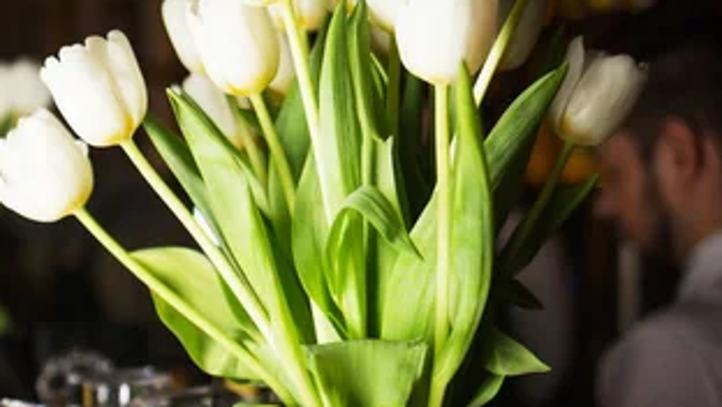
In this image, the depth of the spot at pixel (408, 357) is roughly 900 mm.
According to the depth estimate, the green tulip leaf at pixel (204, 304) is 1015 mm from the camera.
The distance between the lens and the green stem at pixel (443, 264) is 908 mm.
